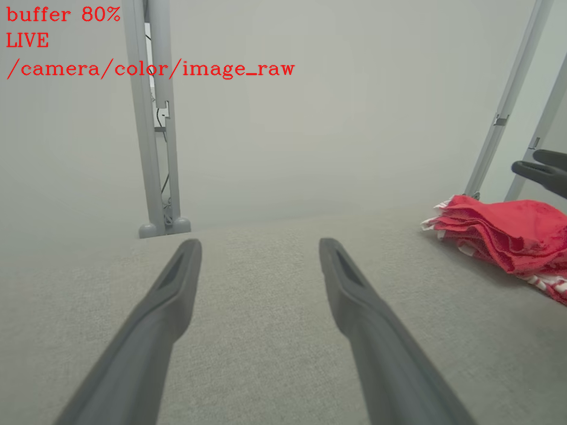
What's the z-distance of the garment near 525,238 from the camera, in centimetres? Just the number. 32
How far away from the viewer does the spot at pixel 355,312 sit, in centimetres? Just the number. 8
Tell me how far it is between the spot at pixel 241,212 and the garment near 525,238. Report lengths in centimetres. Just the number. 56
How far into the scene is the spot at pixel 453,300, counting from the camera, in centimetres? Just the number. 30
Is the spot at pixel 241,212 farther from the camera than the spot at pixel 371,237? Yep.
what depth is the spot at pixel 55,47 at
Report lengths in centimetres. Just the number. 46
